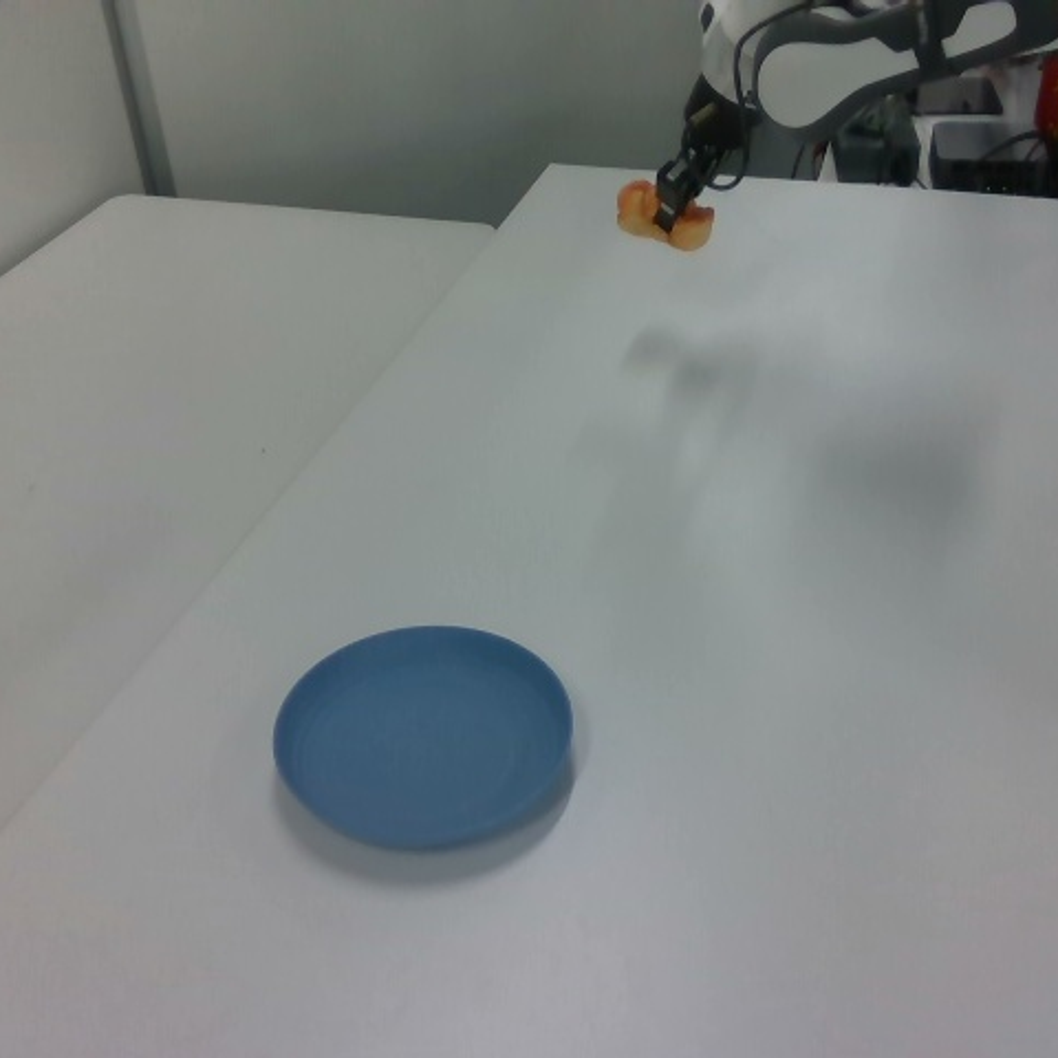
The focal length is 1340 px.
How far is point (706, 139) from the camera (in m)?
1.290
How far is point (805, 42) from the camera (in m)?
1.079
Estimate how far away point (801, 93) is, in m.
1.090
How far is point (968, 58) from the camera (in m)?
1.014
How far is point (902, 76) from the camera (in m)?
1.047
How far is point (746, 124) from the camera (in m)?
1.271
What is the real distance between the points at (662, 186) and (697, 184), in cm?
3.8
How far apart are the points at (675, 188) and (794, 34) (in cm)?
24.5
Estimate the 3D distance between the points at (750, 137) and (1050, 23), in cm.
35.3
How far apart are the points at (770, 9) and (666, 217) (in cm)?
26.6
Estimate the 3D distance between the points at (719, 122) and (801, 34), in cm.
19.1
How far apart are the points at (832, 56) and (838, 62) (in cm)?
0.8
